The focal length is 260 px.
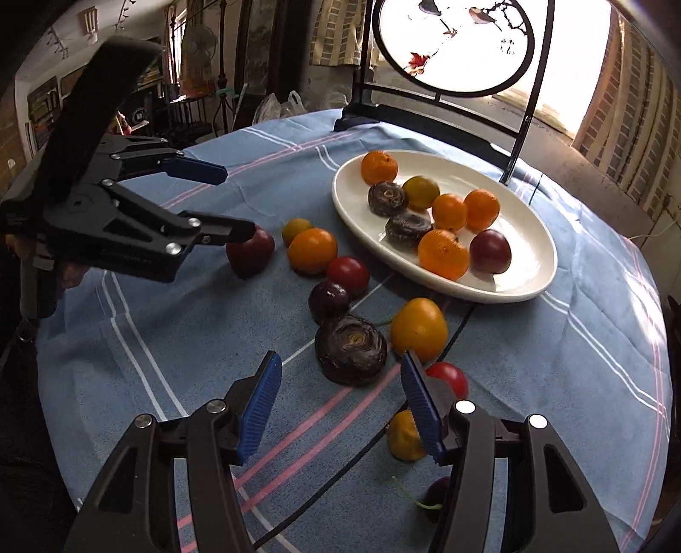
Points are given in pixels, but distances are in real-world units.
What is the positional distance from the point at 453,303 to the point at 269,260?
0.509 feet

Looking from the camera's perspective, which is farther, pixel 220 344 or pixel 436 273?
pixel 436 273

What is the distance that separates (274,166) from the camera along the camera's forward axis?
308 mm

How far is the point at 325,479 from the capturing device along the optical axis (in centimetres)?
11.3

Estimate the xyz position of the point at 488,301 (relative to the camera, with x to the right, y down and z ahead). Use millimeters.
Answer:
(104, 8, 165)

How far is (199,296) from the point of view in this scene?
0.18 metres

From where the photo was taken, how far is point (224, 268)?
0.20 meters

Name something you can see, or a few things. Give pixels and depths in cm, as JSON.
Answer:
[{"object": "yellow fruit", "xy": [419, 328], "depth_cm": 15.0}]

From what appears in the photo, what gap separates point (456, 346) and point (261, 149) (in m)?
0.39

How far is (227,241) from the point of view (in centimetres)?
15.4

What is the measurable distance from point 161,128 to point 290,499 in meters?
4.07

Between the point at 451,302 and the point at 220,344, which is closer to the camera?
the point at 220,344

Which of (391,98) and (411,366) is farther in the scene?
(391,98)

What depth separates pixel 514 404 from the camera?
0.14 meters

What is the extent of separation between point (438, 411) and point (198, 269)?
204mm

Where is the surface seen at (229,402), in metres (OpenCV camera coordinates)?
(-0.039, 0.039, 0.079)

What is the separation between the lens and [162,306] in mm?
170

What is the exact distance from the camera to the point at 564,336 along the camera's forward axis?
0.598ft
